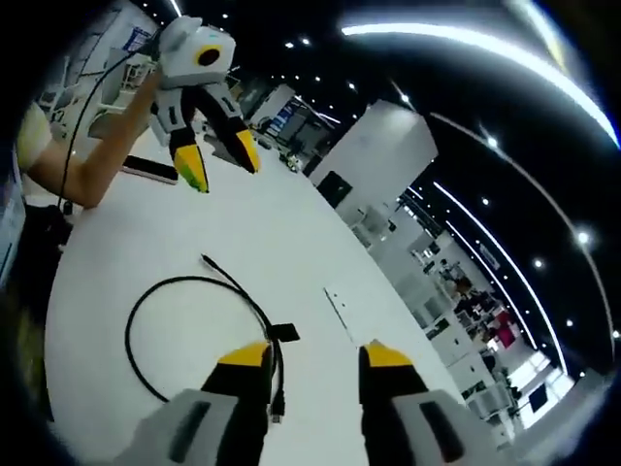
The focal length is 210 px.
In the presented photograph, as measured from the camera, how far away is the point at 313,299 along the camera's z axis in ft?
1.553

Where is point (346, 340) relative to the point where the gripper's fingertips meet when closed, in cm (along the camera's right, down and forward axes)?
(6.8, 16.2, 30.8)

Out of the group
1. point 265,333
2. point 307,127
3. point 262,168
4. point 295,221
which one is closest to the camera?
point 265,333

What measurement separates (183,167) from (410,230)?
2511 millimetres

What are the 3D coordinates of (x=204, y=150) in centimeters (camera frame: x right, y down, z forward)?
(-43.0, -38.0, 66.5)

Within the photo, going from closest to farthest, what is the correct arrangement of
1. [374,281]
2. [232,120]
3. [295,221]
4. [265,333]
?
[232,120] < [265,333] < [295,221] < [374,281]

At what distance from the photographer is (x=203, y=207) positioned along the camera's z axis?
43.4 cm

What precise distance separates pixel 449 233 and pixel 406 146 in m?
3.872

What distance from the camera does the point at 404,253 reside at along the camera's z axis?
3.935ft

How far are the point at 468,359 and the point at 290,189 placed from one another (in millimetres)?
2369

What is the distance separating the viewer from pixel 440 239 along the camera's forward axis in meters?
5.413

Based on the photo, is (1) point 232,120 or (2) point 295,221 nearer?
(1) point 232,120

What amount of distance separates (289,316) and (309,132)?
614.9 centimetres

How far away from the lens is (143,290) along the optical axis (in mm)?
204

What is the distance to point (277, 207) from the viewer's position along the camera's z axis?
74.5 centimetres

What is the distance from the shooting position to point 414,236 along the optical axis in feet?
7.354

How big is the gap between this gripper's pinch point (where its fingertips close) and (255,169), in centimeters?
17.0

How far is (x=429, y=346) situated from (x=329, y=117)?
5.859 metres

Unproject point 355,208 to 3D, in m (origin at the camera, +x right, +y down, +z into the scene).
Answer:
(0.660, -0.590, 3.058)

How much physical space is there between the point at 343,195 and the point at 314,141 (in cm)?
348.8

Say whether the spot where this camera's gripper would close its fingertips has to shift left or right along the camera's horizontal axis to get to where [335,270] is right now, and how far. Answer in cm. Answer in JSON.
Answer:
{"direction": "right", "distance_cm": 6.4}

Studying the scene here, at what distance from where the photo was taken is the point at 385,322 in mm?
637

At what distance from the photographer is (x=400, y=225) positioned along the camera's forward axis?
2.388 metres

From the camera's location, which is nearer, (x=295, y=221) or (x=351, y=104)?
(x=295, y=221)

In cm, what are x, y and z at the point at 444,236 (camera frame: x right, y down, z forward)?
(404.8, -31.5, 532.0)

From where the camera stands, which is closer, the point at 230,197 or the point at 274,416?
the point at 274,416

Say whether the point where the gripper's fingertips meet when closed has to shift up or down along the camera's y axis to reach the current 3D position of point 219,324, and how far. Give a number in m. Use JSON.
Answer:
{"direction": "down", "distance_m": 0.060}
